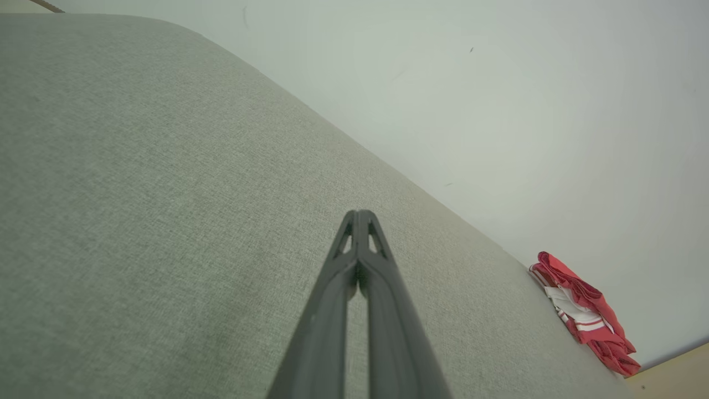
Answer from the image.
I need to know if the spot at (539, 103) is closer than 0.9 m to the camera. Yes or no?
Yes.
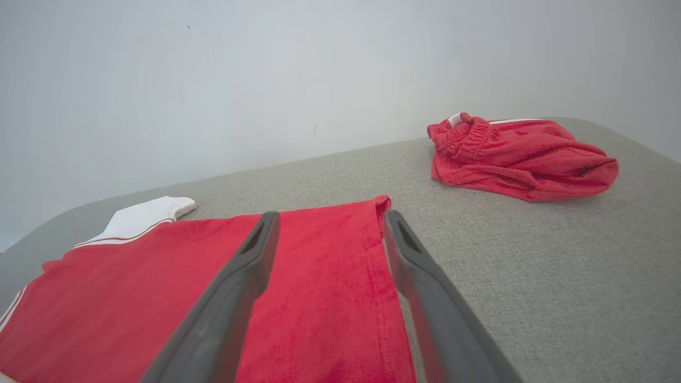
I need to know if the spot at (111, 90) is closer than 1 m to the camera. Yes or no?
Yes.
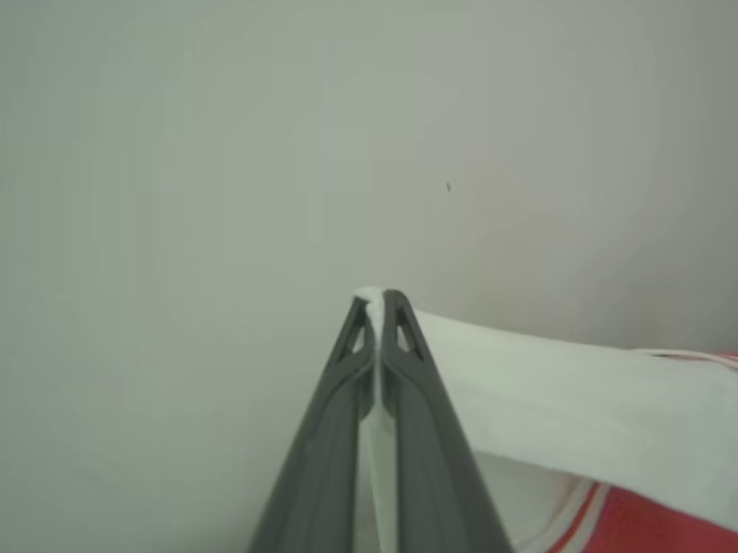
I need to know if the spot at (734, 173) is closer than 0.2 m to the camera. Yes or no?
No.
